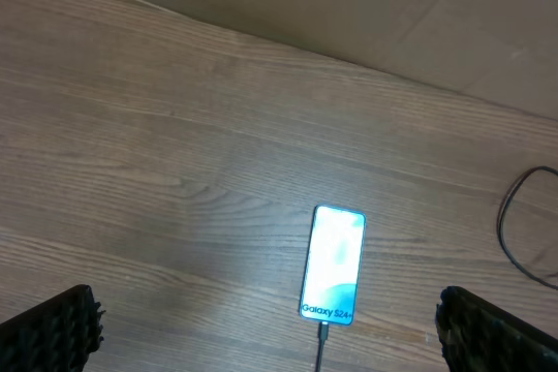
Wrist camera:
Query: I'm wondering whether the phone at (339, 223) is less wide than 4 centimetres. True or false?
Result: False.
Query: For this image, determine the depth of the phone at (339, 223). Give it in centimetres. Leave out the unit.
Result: 48.6
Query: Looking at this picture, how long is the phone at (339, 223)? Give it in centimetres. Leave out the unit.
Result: 15.8
